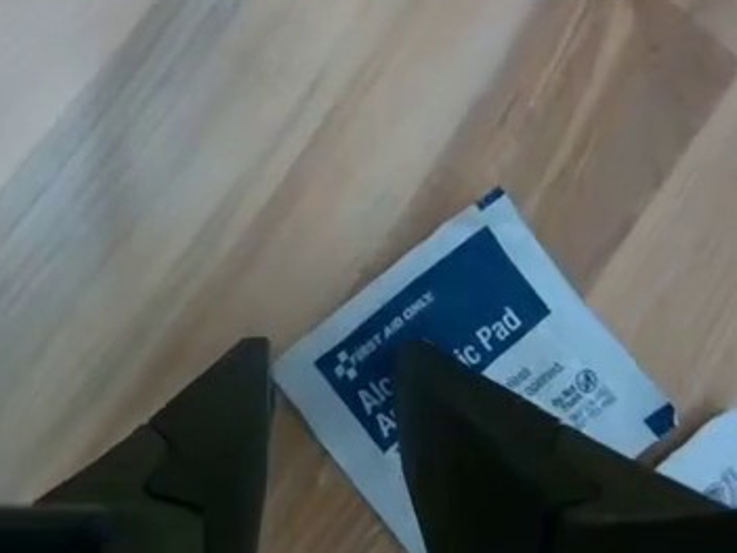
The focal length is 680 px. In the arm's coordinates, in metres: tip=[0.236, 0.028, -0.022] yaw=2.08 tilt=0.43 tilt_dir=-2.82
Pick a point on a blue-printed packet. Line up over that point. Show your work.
Blue-printed packet: pixel (479, 297)
Spot straight below the gripper: (334, 373)
Offset right in the picture ~ 0.022 m
Offset up in the picture ~ 0.012 m
Picture right, in the arm's axes = (cos(yaw), sin(yaw)) = (cos(2.08), sin(2.08)) = (-0.487, 0.873)
Picture up, in the arm's axes = (-sin(yaw), cos(yaw)) = (-0.873, -0.487)
Move = offset right * picture right + offset up * picture up = 0.022 * (-0.487, 0.873) + 0.012 * (-0.873, -0.487) = (-0.021, 0.013) m
Target = tip + move = (0.236, 0.028) + (-0.021, 0.013) = (0.215, 0.041) m
Length of the move = sqrt((-0.021)**2 + 0.013**2) = 0.025 m
Already lined up (within 0.02 m)? 0.025 >= 0.02, so no
